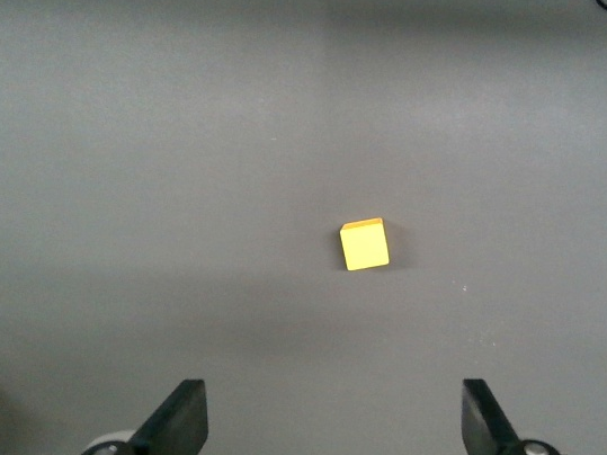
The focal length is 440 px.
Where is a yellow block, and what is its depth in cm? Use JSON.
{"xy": [363, 238], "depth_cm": 51.1}
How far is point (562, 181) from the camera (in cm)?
53.8
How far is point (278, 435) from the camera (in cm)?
62.1
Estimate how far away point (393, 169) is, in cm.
54.6
